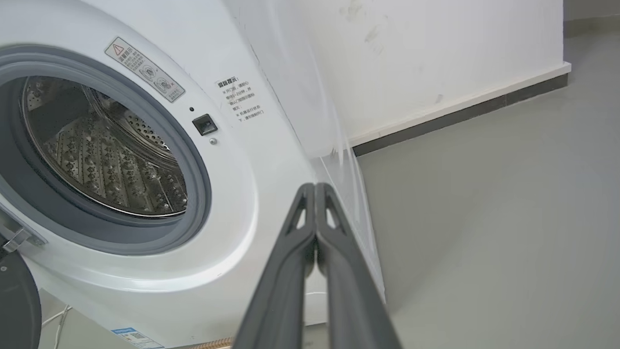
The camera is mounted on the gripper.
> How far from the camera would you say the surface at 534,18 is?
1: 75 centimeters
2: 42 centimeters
1
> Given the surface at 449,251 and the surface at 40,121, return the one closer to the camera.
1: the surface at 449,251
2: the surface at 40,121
2
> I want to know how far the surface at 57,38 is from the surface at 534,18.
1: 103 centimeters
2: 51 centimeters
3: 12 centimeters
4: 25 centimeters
1
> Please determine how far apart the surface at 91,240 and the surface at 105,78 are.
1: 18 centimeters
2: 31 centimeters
2
